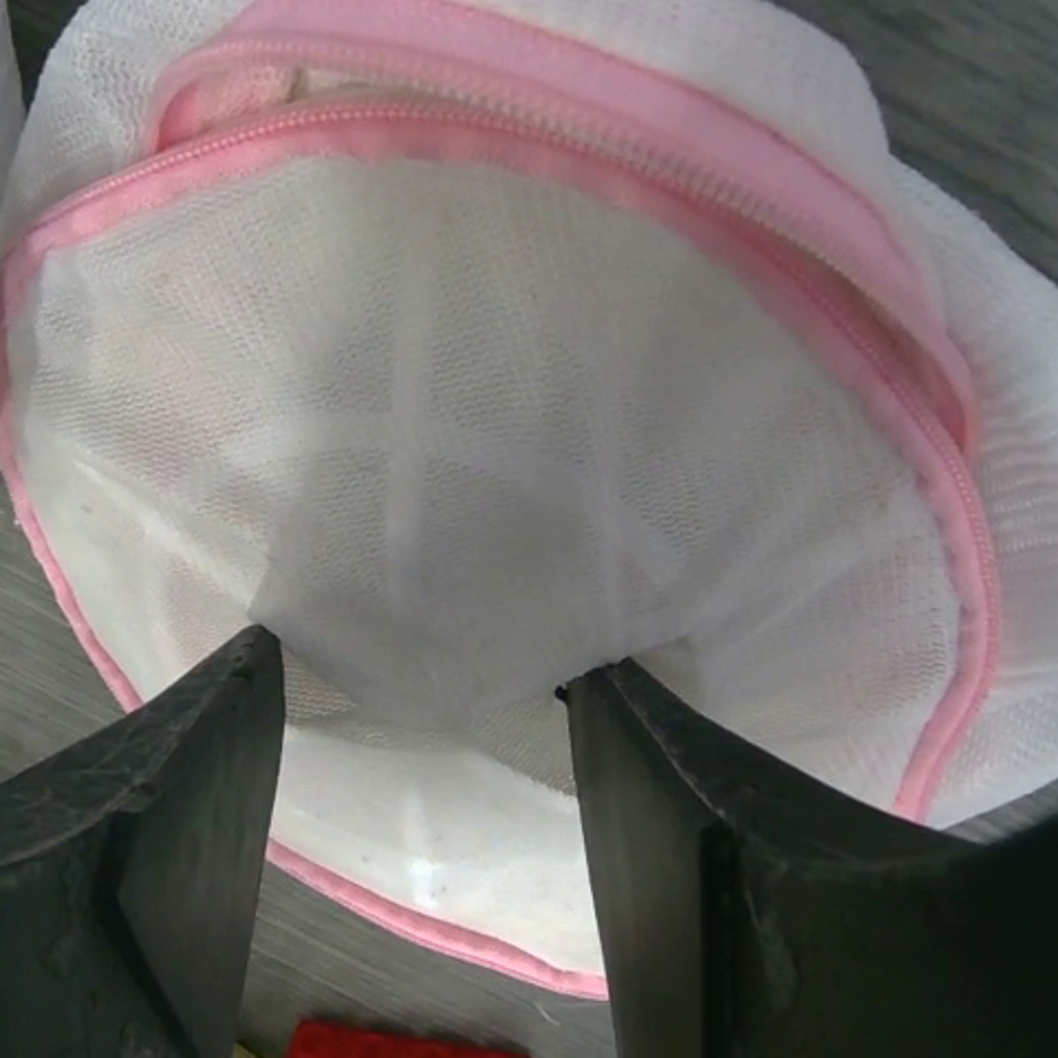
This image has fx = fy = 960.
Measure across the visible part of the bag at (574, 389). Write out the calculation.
Physical size ≈ 14.3 cm
Opposite edges: (76, 627), (957, 207)
Size in the image = sqrt((957 - 76)^2 + (627 - 207)^2) = 976 px
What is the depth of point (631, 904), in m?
0.101
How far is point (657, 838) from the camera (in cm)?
8.8
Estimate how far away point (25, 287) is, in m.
0.124
